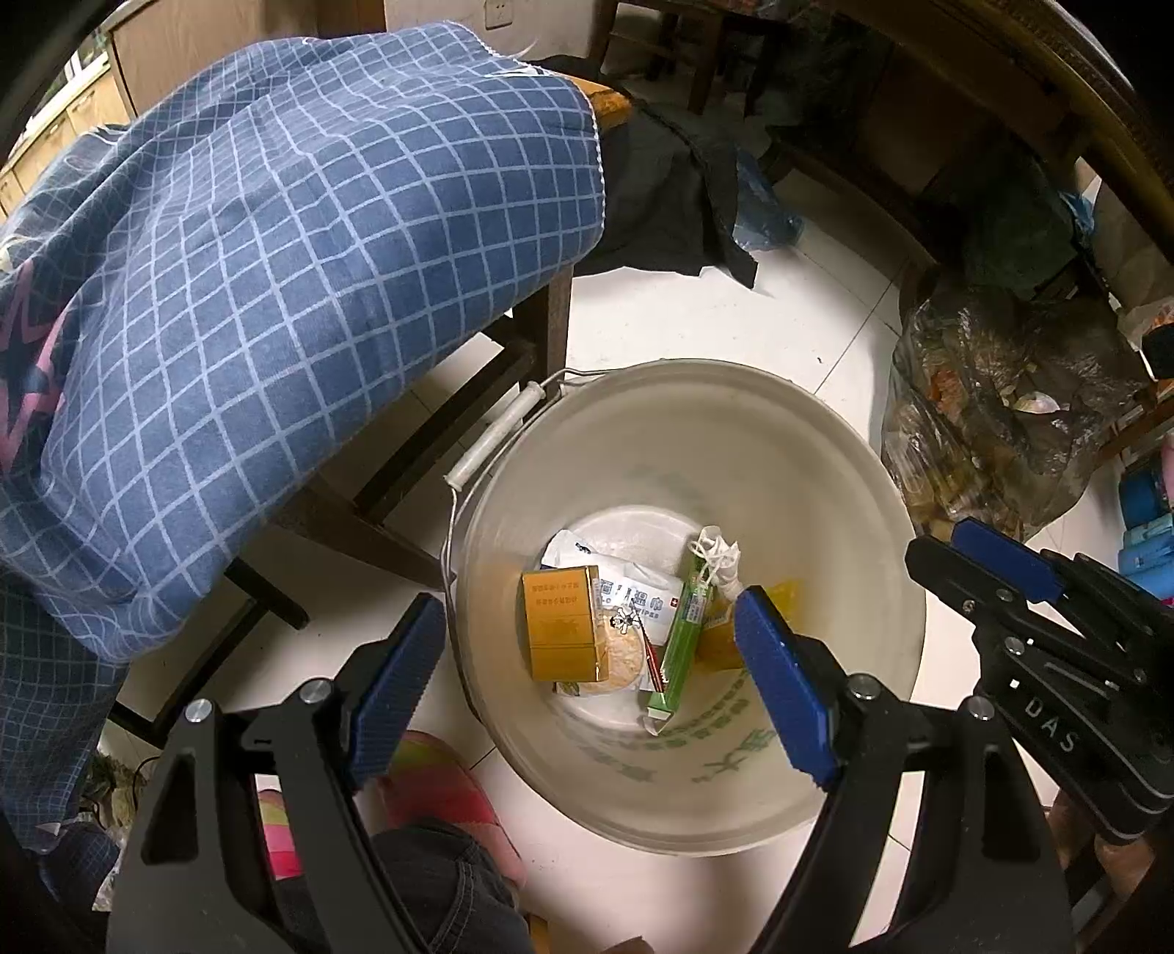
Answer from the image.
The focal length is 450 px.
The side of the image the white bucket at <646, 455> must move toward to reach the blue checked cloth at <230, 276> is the left.
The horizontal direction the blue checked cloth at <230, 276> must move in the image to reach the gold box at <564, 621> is right.
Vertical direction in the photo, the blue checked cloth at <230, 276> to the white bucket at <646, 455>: down.
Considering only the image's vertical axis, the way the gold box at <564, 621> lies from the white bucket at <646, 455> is down.
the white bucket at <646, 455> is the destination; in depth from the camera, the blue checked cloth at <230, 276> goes farther
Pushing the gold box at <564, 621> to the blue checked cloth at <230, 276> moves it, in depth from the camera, closer
